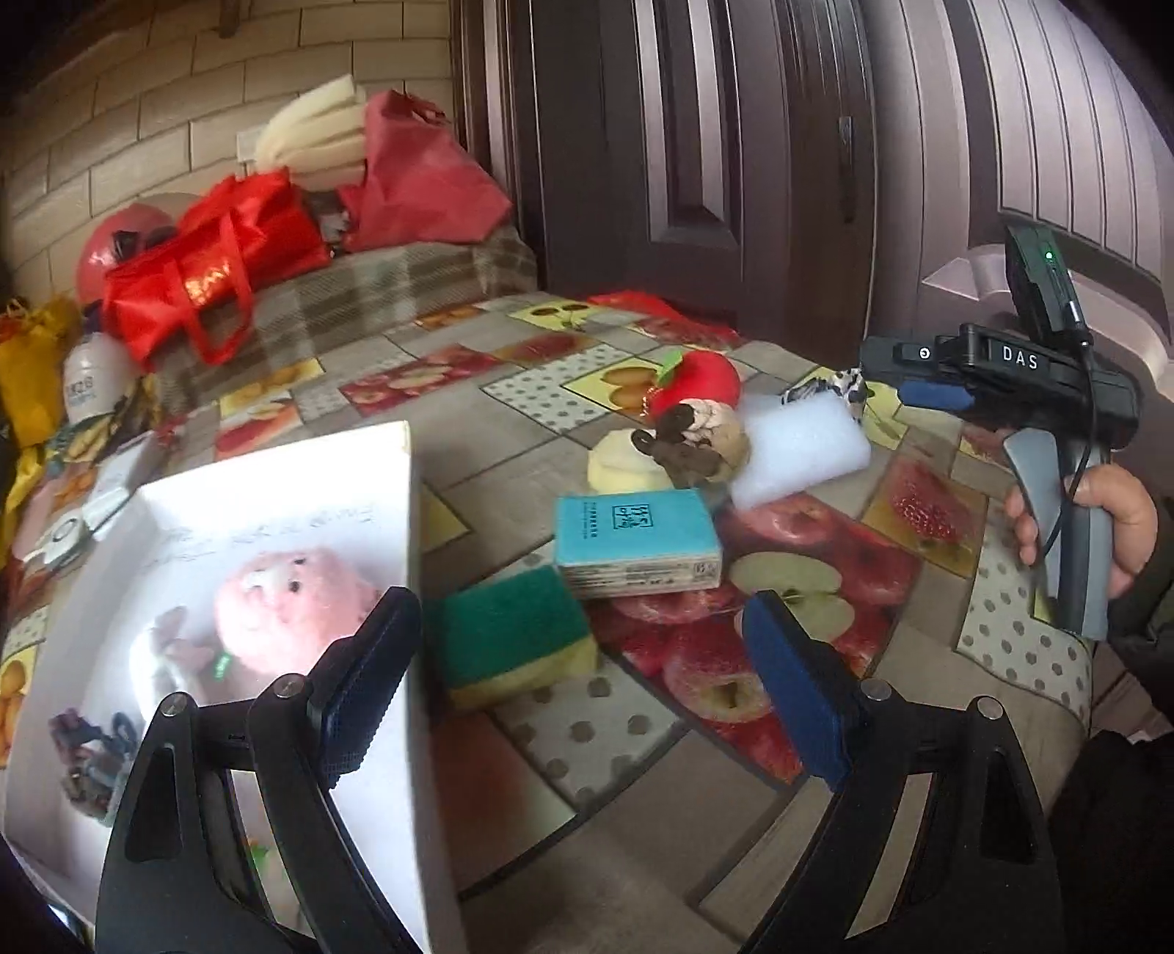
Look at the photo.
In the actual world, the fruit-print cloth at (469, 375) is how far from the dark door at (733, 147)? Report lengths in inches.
24.1

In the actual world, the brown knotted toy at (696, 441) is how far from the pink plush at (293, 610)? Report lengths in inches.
8.0

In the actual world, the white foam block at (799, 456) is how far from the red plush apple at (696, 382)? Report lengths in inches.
3.1

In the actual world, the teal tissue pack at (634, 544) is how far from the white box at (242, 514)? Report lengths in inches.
10.8

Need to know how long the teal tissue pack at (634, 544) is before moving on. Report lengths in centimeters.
7.1

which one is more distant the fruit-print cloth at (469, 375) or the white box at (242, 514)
fruit-print cloth

